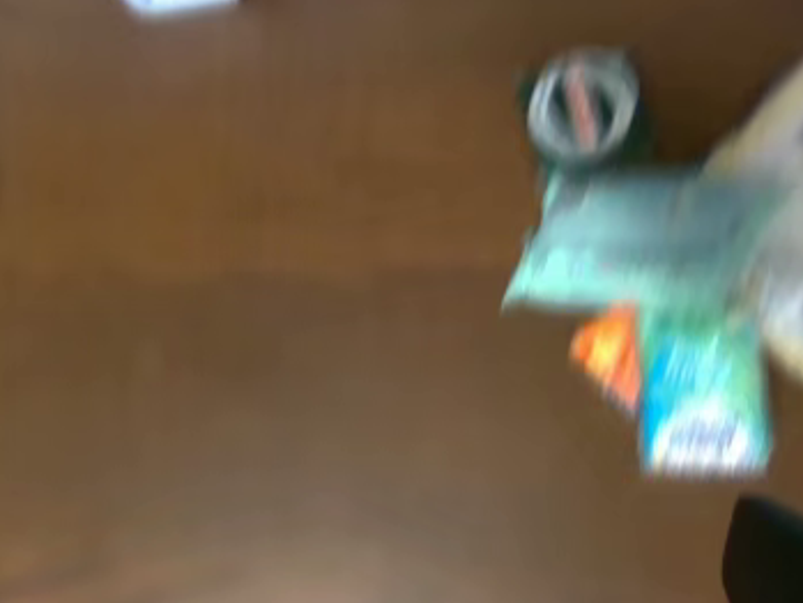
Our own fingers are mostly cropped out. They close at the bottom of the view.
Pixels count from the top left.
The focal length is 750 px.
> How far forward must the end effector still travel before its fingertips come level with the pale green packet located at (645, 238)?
27.6 cm
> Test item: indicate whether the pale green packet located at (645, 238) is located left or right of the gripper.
Right
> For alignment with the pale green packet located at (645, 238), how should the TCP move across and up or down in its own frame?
Right: 15.8 cm, down: 5.1 cm
